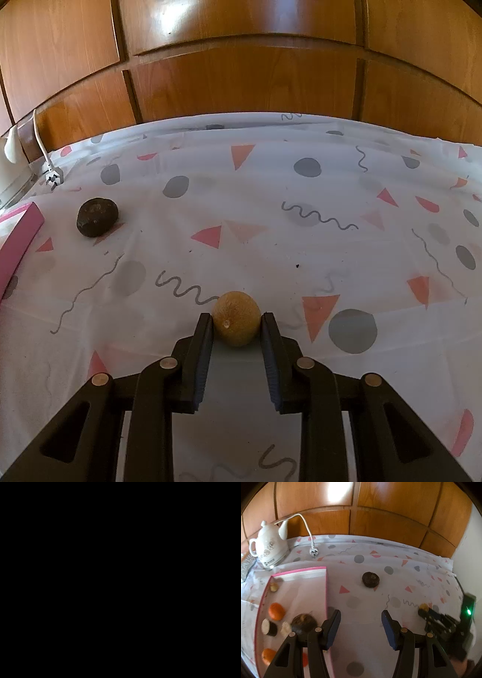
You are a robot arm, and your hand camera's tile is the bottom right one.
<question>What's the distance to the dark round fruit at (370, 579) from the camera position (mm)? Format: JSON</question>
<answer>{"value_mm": 222}</answer>
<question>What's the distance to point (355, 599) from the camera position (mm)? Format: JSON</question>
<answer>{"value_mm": 204}</answer>
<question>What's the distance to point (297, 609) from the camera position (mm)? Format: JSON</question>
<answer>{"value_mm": 162}</answer>
